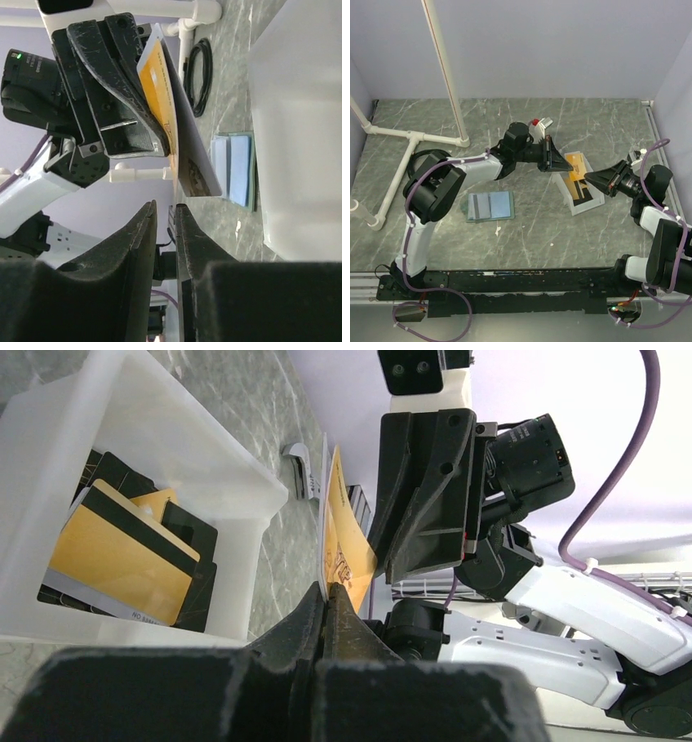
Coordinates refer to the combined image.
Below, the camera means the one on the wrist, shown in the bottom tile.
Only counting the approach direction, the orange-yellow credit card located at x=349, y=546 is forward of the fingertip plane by 0.021 meters.
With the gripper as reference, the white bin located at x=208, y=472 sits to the left.
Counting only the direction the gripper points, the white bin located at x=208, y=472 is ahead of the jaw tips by 0.098 meters.
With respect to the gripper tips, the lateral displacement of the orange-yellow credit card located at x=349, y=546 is 0.008 meters to the right.
